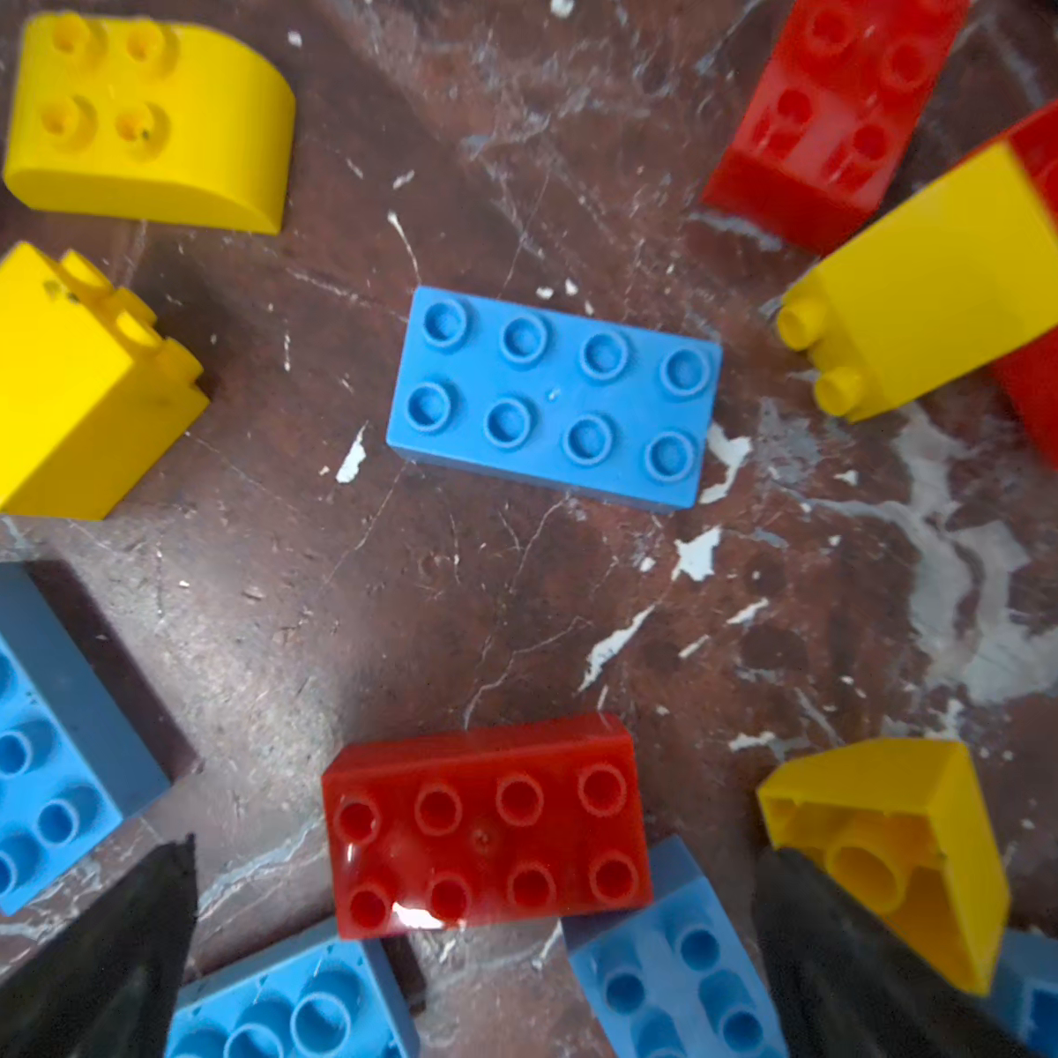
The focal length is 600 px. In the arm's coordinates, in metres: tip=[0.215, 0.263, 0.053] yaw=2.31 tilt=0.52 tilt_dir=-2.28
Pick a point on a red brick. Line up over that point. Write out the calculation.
Red brick: pixel (485, 825)
Spot straight below the gripper: (468, 808)
Offset right in the picture ≈ 0.004 m
Offset up in the picture ≈ -0.003 m
Picture right, in the arm's axes = (cos(yaw), sin(yaw)) = (cos(2.31), sin(2.31)) = (-0.674, 0.739)
Picture up, in the arm's axes = (-sin(yaw), cos(yaw)) = (-0.739, -0.674)
Move = offset right · picture right + offset up · picture up = 0.004 · (-0.674, 0.739) + (-0.003) · (-0.739, -0.674) = (0.000, 0.005) m
Target = tip + move = (0.215, 0.263) + (0.000, 0.005) = (0.215, 0.268) m
Length of the move = √(0.000² + 0.005²) = 0.005 m
Lined up before moving (within 0.02 m)? 0.005 < 0.02, so yes
